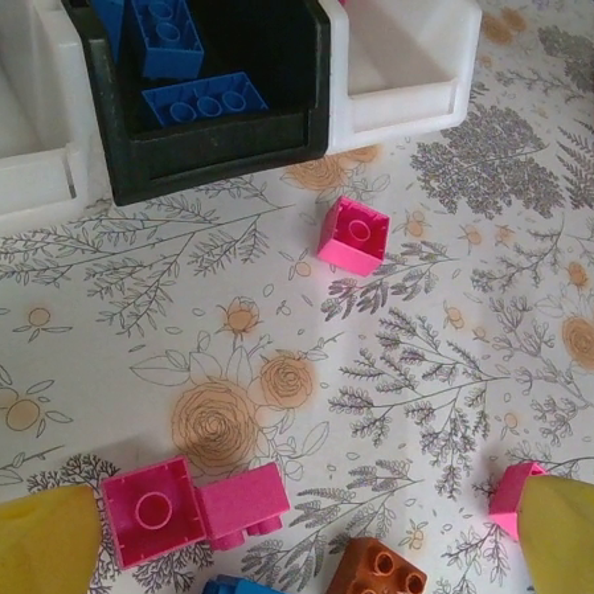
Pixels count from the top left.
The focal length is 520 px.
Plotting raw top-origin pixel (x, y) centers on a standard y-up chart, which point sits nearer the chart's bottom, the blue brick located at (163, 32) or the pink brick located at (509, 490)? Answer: The blue brick.
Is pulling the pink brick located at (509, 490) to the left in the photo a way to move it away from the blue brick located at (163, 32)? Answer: No.
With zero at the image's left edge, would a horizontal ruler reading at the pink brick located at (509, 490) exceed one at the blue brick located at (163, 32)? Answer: Yes.
